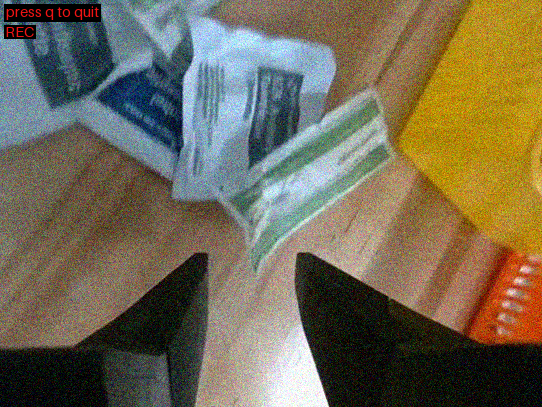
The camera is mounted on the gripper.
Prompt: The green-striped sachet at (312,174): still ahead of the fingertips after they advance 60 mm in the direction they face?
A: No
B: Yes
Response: A

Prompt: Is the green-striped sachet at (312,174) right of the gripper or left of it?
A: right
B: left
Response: A

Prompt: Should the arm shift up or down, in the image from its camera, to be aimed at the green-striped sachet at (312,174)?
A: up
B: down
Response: A

